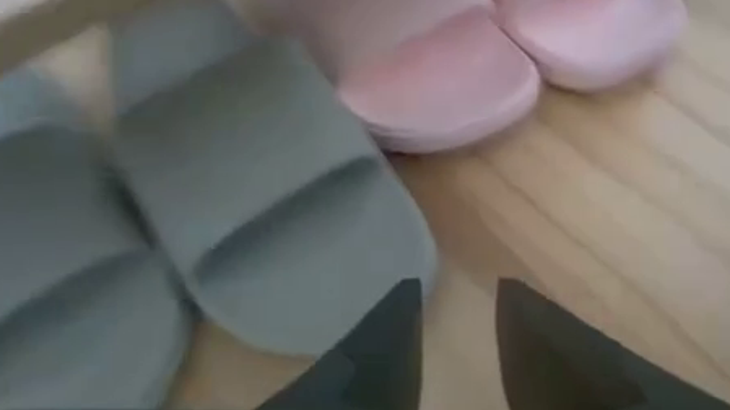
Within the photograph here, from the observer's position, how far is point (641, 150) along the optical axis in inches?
9.58

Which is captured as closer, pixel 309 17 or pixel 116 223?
pixel 116 223

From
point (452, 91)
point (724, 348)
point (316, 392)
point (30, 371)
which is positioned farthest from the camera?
point (452, 91)

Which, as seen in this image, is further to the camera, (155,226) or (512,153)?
(512,153)

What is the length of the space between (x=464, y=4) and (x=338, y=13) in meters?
0.06

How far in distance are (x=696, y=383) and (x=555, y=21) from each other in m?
0.18

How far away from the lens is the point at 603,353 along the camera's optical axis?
0.07 metres

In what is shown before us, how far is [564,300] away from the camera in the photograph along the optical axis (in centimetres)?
21.5

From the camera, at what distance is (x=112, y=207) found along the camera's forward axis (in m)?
0.24

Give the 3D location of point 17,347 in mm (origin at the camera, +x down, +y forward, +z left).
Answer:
(57, 223, 138)

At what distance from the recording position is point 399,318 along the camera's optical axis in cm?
8.3

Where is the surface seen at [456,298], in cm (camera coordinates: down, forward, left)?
(4.1, 22.6, -4.0)

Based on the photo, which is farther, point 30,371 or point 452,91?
point 452,91

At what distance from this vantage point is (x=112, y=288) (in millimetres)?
231

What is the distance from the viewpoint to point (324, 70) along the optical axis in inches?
10.37

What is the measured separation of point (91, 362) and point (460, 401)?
152 millimetres

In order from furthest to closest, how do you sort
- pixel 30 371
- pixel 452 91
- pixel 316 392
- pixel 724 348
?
pixel 452 91 > pixel 30 371 > pixel 724 348 > pixel 316 392

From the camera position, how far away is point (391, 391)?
61 millimetres

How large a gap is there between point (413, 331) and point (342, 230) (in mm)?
164

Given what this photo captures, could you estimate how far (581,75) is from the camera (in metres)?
0.25

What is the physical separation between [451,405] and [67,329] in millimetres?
160

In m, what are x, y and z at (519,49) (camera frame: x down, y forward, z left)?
(-0.079, 0.263, -0.079)

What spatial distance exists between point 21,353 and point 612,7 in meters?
0.32
